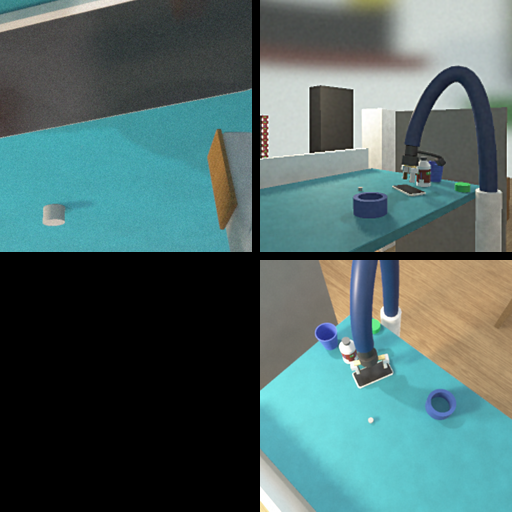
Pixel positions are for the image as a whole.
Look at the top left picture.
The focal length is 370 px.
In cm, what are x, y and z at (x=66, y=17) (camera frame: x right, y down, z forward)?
(-2.0, -3.7, 12.5)

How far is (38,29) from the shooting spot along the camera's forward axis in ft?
0.420

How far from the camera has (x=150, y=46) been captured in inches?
5.55

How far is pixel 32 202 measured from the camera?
0.299 m

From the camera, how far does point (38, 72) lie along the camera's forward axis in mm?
149

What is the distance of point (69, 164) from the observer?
24.5cm

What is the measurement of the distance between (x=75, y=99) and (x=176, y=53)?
1.98 inches

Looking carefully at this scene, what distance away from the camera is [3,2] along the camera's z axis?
12.7cm

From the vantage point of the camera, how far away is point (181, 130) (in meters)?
0.218

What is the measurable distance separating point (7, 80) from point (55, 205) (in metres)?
0.176

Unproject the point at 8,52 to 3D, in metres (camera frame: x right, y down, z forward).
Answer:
(-0.044, -0.027, 0.137)

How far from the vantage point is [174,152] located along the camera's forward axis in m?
0.243
